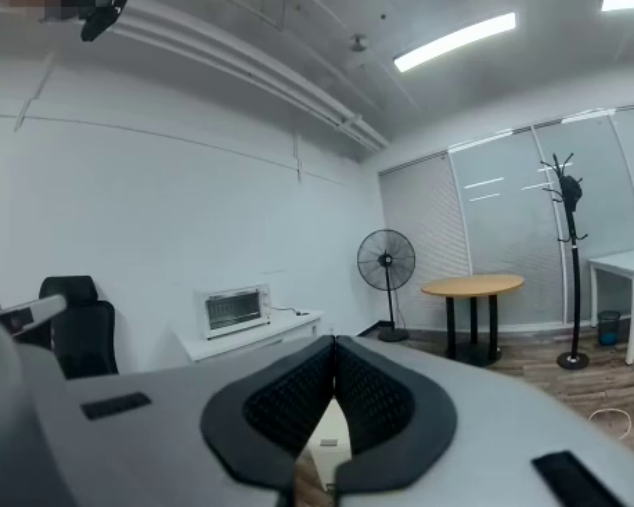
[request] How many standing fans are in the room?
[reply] One
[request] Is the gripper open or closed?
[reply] Closed
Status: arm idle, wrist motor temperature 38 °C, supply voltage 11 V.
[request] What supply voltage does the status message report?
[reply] 11 V
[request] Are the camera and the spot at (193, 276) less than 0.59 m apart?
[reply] nope
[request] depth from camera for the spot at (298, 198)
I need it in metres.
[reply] about 2.17 m
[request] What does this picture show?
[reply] A black two-fingered gripper is held over a pale desk in a white-walled office with a toaster oven on a white cabinet, a fan, a round wooden table and a coat stand.
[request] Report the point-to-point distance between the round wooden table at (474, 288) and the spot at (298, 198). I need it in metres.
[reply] about 1.89 m
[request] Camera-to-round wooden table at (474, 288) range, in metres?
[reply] about 1.46 m
